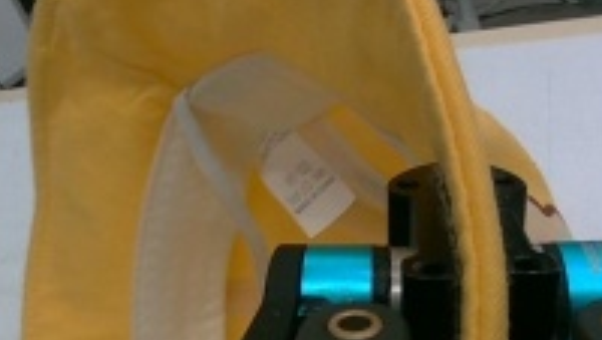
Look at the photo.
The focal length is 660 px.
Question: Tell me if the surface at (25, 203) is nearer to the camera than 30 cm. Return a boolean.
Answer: false

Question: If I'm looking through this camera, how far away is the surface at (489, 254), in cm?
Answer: The surface at (489, 254) sits about 7.9 cm away.

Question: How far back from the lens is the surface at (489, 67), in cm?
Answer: Around 42.0 cm.

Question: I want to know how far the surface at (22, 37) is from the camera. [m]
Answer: Estimated at 2.617 m.

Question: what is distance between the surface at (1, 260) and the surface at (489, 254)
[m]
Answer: Estimated: 0.372 m.

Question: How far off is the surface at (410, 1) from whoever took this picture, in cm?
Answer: Its depth is about 9.3 cm.

